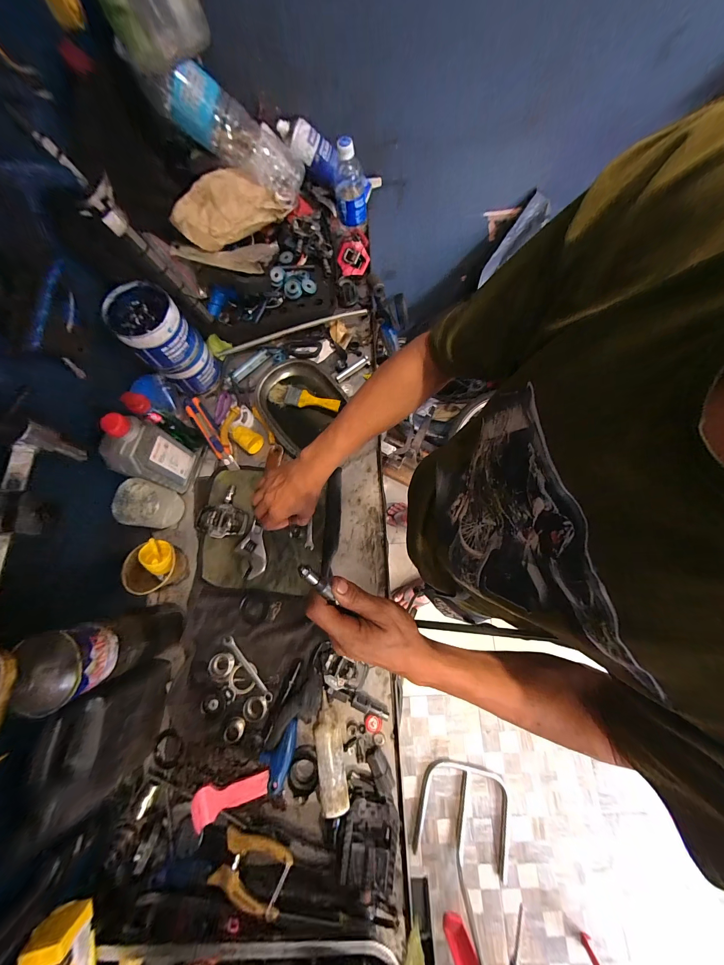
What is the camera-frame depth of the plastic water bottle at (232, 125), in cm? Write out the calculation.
Edge pixels: (155, 76), (296, 203)
Actual span across the line of sight ≈ 35.4 cm
Apparent span = sqrt((296 - 155)^2 + (203 - 76)^2) = 190 px
Focal length ≈ 310 px
Distance from the camera = focal length * actual span / apparent span = 310 * 35.4 / 190 = 57.8 cm
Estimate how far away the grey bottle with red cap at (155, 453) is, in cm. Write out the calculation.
Edge pixels: (100, 425), (199, 456)
Actual span across the line of sight ≈ 16.7 cm
Apparent span = sqrt((199 - 100)^2 + (456 - 425)^2) = 104 px
Distance from the camera = focal length * actual span / apparent span = 310 * 16.7 / 104 = 49.8 cm
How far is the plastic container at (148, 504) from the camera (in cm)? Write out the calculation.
Edge pixels: (113, 497), (185, 512)
Actual span across the line of sight ≈ 12.3 cm
Apparent span = sqrt((185 - 113)^2 + (512 - 497)^2) = 74 px
Distance from the camera = focal length * actual span / apparent span = 310 * 12.3 / 74 = 51.5 cm
